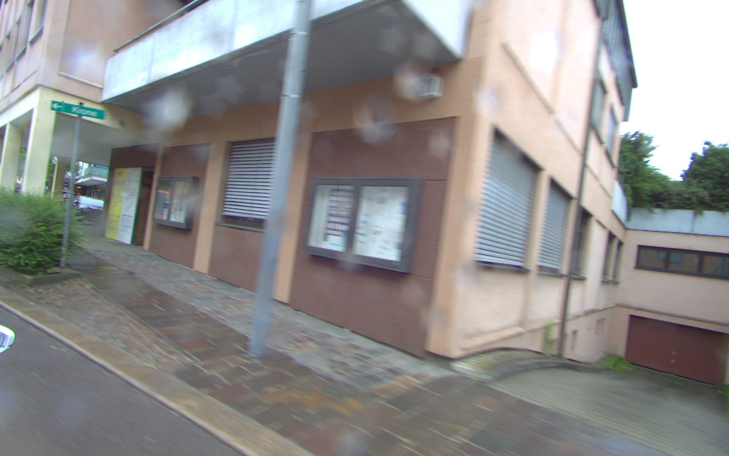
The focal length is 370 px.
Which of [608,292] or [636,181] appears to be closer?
[608,292]

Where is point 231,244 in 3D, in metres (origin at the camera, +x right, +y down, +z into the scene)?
(-2.80, 0.12, 7.78)

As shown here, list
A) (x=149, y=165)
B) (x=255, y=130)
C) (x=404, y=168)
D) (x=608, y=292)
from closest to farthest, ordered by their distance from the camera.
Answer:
(x=404, y=168) → (x=255, y=130) → (x=149, y=165) → (x=608, y=292)

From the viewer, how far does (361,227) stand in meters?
5.66

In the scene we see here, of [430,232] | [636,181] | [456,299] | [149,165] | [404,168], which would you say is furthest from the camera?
[636,181]

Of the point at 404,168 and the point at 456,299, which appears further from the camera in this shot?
the point at 404,168

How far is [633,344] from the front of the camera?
17.3 m

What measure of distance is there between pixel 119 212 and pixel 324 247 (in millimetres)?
9795

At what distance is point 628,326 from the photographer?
680 inches

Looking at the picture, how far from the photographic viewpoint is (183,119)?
9629 millimetres

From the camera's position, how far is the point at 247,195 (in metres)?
7.76

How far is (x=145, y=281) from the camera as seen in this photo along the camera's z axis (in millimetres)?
6811

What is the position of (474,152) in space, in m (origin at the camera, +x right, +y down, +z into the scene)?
(1.30, -0.99, 4.52)

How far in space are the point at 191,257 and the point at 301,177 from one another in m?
4.02

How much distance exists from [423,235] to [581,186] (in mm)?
5884

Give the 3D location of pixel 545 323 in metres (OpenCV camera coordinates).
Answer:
(3.71, 1.70, 7.76)

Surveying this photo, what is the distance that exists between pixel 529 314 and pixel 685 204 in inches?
590

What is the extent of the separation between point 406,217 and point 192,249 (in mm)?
6044

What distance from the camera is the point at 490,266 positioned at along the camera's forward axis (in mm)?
5166

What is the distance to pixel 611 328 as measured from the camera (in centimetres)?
1665

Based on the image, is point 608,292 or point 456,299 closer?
point 456,299

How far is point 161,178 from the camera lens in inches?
391

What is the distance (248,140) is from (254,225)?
1693 millimetres
